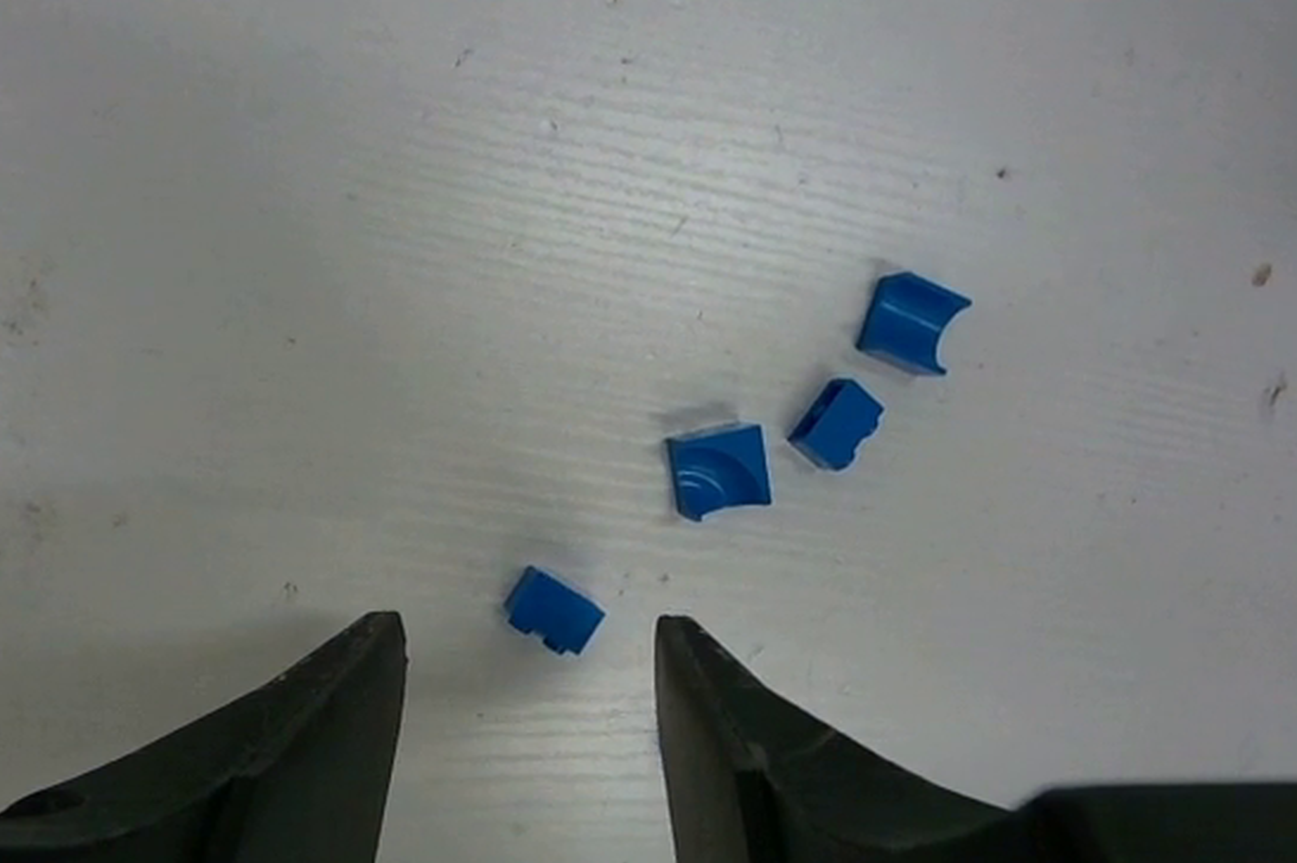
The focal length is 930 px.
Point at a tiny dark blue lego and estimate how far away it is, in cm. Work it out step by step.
Position in the image: (911, 311)
Edges: (898, 362), (928, 280)
Apparent span = √((928 - 898)² + (362 - 280)²) = 87 px
True span ≈ 1.7 cm
Distance = focal length · true span / apparent span = 930 · 1.7 / 87 = 18.2 cm
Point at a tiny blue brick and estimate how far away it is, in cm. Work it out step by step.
Position in the image: (842, 418)
Edges: (813, 458), (863, 389)
Apparent span = √((863 - 813)² + (458 - 389)²) = 85 px
True span ≈ 1.7 cm
Distance = focal length · true span / apparent span = 930 · 1.7 / 85 = 18.6 cm
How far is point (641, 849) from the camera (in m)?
0.191
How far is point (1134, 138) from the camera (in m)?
0.192
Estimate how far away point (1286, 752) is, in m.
0.228
